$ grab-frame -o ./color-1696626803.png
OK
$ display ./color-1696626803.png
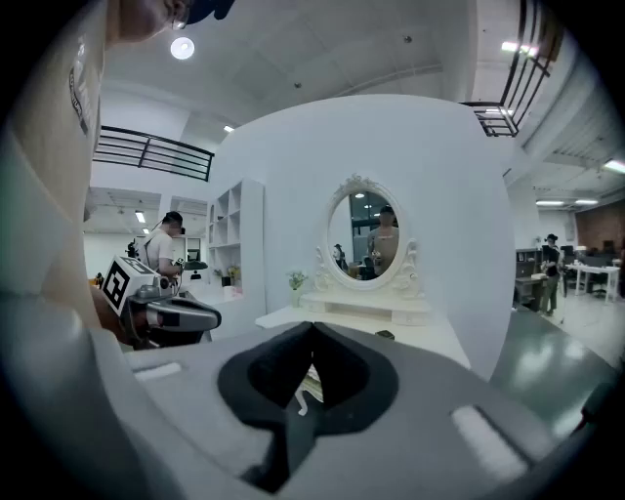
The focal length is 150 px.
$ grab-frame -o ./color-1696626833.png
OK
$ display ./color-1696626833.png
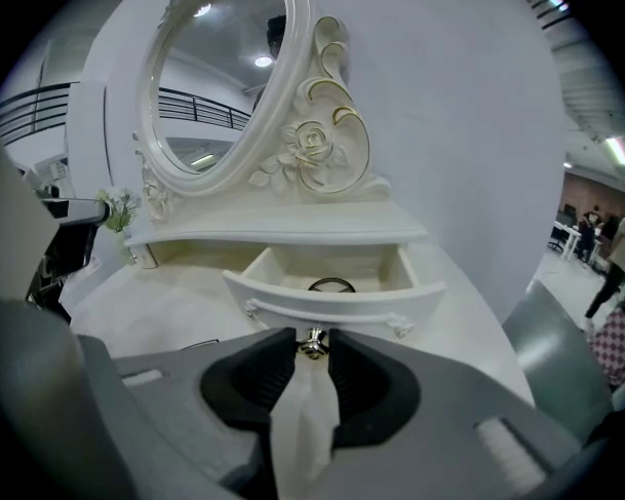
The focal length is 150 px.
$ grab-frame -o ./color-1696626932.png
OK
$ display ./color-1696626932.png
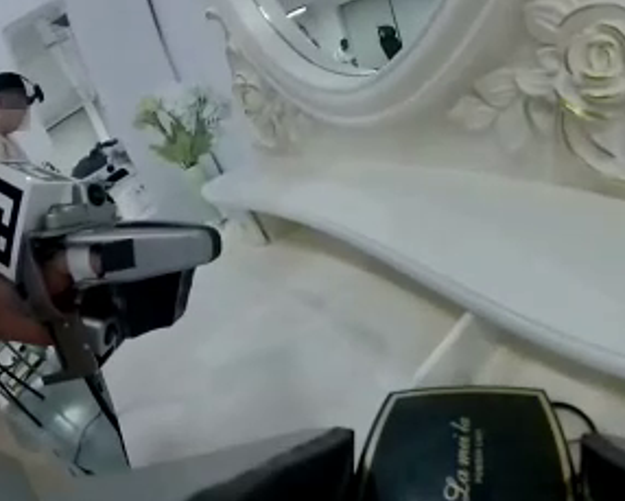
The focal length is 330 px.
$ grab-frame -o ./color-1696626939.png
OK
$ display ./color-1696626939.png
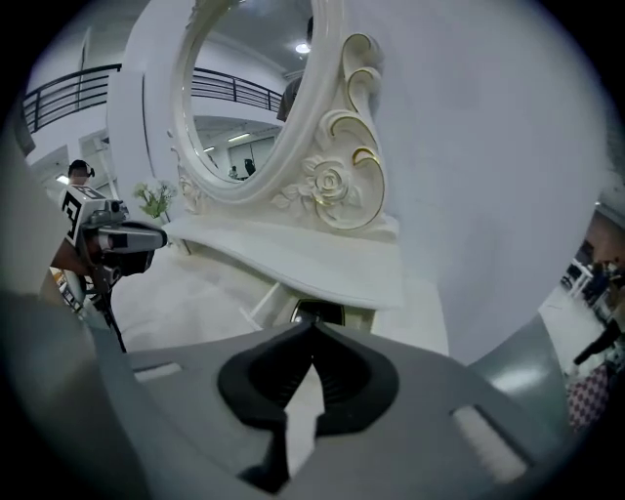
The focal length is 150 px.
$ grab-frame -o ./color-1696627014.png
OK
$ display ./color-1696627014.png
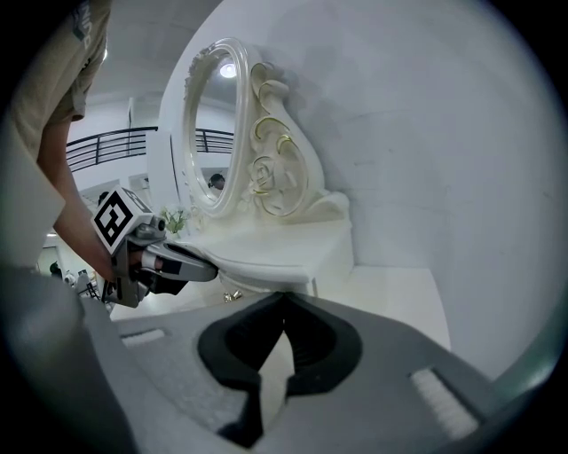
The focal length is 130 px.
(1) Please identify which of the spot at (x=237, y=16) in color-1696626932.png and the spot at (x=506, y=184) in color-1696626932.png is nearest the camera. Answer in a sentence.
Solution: It looks like the spot at (x=506, y=184) in color-1696626932.png is nearer.
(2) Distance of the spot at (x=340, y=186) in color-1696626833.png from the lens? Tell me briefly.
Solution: About 0.24 m from the camera.
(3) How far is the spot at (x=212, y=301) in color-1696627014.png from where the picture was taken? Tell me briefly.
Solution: Looks like 0.20 m.
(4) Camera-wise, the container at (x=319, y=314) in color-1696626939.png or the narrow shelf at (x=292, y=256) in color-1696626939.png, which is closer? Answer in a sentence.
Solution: The nearer one is the container.
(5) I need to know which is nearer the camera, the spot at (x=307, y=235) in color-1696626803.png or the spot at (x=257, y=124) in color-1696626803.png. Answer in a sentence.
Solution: The closer one is the spot at (x=307, y=235) in color-1696626803.png.
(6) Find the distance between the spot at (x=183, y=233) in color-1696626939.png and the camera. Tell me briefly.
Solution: 0.35 m.
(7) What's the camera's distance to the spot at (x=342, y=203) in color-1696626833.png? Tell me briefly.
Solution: Depth: 0.26 m.
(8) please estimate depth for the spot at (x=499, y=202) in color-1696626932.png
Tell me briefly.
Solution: About 0.22 m.
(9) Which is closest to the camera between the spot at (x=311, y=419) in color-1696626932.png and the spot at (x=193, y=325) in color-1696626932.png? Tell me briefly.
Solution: Should be the spot at (x=311, y=419) in color-1696626932.png.
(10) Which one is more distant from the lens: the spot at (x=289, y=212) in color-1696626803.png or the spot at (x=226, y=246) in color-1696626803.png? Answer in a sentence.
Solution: The farther one is the spot at (x=226, y=246) in color-1696626803.png.
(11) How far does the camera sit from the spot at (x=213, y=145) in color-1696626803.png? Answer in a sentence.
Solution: I'd estimate 3.11 m.
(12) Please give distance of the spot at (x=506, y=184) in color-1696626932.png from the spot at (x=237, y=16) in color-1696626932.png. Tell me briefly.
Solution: approx 0.44 m
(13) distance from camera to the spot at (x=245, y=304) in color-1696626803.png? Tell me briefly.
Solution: Maybe 1.24 m.
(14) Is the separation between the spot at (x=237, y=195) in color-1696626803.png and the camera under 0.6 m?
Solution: no
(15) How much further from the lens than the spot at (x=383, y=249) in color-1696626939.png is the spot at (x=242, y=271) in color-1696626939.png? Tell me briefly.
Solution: Looks like 0.11 m.
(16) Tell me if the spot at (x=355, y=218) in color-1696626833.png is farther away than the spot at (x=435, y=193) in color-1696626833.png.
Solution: no
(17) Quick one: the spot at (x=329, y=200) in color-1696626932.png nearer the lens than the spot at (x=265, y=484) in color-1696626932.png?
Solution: no
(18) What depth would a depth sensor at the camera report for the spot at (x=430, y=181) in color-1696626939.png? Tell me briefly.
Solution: Depth: 0.19 m.
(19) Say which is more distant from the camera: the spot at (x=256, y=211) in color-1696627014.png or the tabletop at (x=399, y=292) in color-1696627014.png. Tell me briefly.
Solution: Looks like the spot at (x=256, y=211) in color-1696627014.png.
